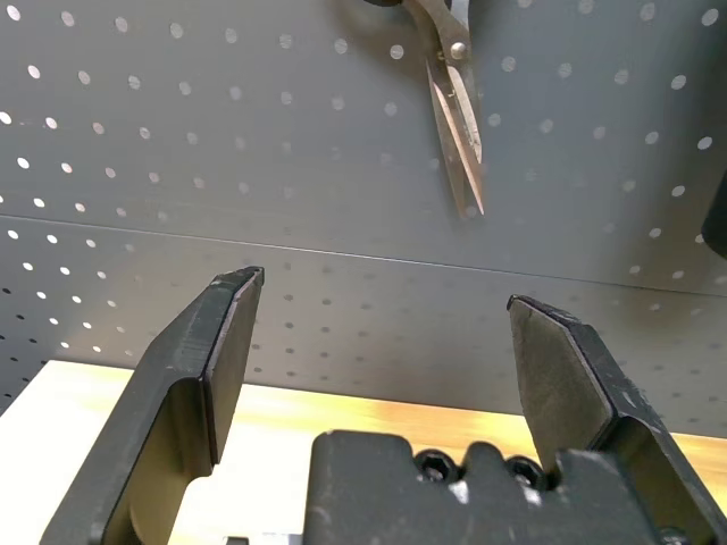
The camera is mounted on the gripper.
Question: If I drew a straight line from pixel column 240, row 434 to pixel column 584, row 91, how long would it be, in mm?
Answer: Just about 279 mm.

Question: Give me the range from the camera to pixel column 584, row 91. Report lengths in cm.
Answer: The camera is 18.5 cm from pixel column 584, row 91.

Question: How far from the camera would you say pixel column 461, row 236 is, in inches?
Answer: It's about 9.3 in away.

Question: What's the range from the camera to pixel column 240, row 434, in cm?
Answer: Depth: 30.2 cm.

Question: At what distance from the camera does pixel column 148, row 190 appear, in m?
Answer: Pixel column 148, row 190 sits about 0.240 m away.

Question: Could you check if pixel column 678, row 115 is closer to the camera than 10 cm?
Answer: Nope.

